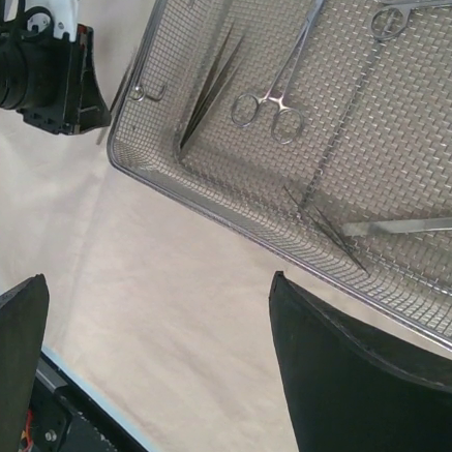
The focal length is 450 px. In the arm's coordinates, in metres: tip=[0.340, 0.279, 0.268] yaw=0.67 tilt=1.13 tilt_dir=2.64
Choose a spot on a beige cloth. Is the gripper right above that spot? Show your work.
Beige cloth: at (159, 330)
Where the gripper would land: (338, 281)
Gap right in the picture ~ -0.202 m
Gap up in the picture ~ -0.053 m
Picture right, in the arm's axes = (cos(yaw), sin(yaw)) = (cos(0.67), sin(0.67)) = (0.784, 0.621)
Picture up, in the arm's axes = (-sin(yaw), cos(yaw)) = (-0.621, 0.784)
Move = gap right * picture right + gap up * picture up = -0.202 * (0.784, 0.621) + (-0.053) * (-0.621, 0.784) = (-0.125, -0.167) m
Goal = tip + move = (0.340, 0.279) + (-0.125, -0.167) = (0.215, 0.112) m
Length of the move = sqrt((-0.125)**2 + (-0.167)**2) = 0.209 m
Lined up (within 0.02 m)? 0.209 >= 0.02, so no
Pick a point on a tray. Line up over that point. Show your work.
Tray: at (449, 110)
Where the gripper would land: (338, 281)
Gap right in the picture ~ 0.064 m
Gap up in the picture ~ 0.121 m
Picture right, in the arm's axes = (cos(yaw), sin(yaw)) = (cos(0.67), sin(0.67)) = (0.784, 0.621)
Picture up, in the arm's axes = (-sin(yaw), cos(yaw)) = (-0.621, 0.784)
Move = gap right * picture right + gap up * picture up = 0.064 * (0.784, 0.621) + 0.121 * (-0.621, 0.784) = (-0.025, 0.135) m
Goal = tip + move = (0.340, 0.279) + (-0.025, 0.135) = (0.315, 0.414) m
Length of the move = sqrt((-0.025)**2 + 0.135**2) = 0.137 m
Already lined up (within 0.02 m)? 0.137 >= 0.02, so no
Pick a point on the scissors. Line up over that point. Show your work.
Scissors: at (275, 95)
Where the gripper would land: (338, 281)
Gap right in the picture ~ -0.065 m
Gap up in the picture ~ 0.163 m
Picture right, in the arm's axes = (cos(yaw), sin(yaw)) = (cos(0.67), sin(0.67)) = (0.784, 0.621)
Picture up, in the arm's axes = (-sin(yaw), cos(yaw)) = (-0.621, 0.784)
Move = gap right * picture right + gap up * picture up = -0.065 * (0.784, 0.621) + 0.163 * (-0.621, 0.784) = (-0.152, 0.087) m
Goal = tip + move = (0.340, 0.279) + (-0.152, 0.087) = (0.188, 0.366) m
Length of the move = sqrt((-0.152)**2 + 0.087**2) = 0.175 m
Already lined up (within 0.02 m)? 0.175 >= 0.02, so no
